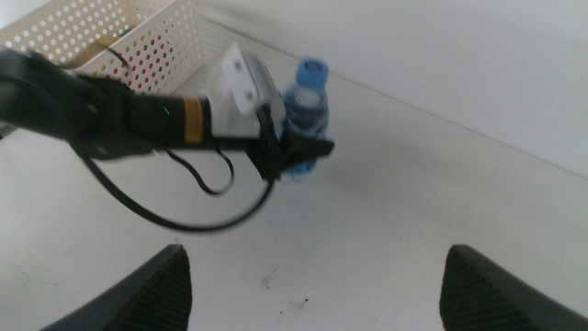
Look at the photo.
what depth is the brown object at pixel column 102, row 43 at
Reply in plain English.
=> Roughly 0.712 m from the viewpoint.
